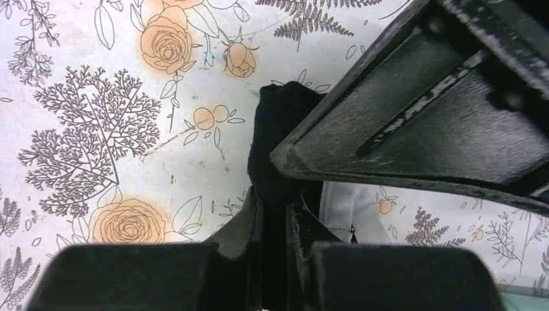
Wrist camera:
From the end effector fingertips to the dark cloth near 289,100 it is 49 mm.
